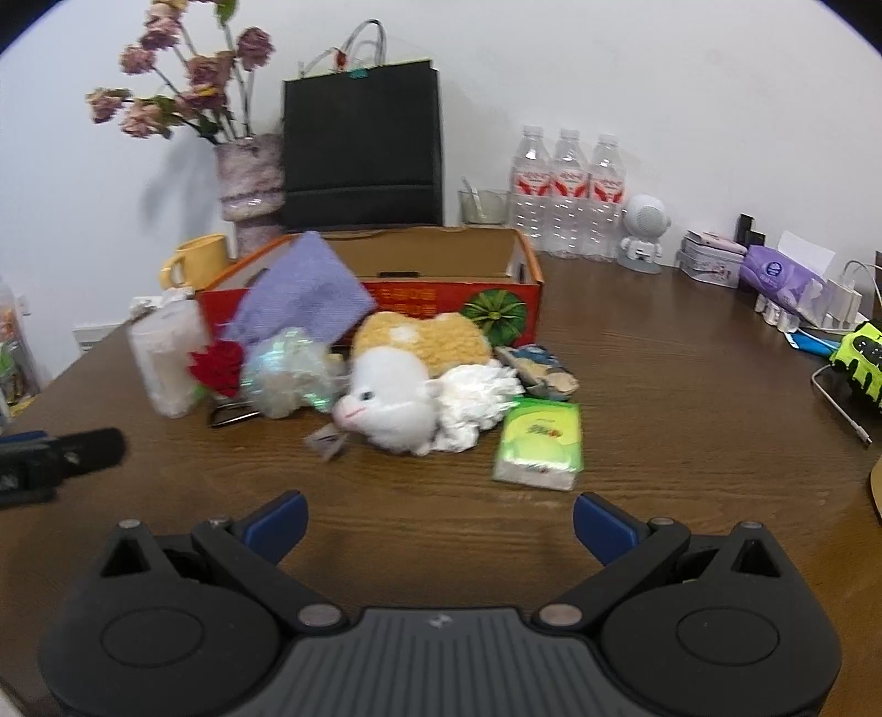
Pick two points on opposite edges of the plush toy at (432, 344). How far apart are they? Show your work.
Physical size ≈ 10.4 cm
Edge pixels: (352, 343), (489, 346)
Apparent size = √((489 - 352)² + (346 - 343)²) = 137 px
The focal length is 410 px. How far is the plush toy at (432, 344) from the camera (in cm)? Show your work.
Depth = focal length · physical size / apparent size = 410 · 10.4 / 137 = 31.1 cm
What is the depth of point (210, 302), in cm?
36.3
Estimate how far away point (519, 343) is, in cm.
36.2
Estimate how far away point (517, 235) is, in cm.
51.4
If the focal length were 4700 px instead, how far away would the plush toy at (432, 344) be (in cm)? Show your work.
Depth = focal length · physical size / apparent size = 4700 · 10.4 / 137 = 356.8 cm
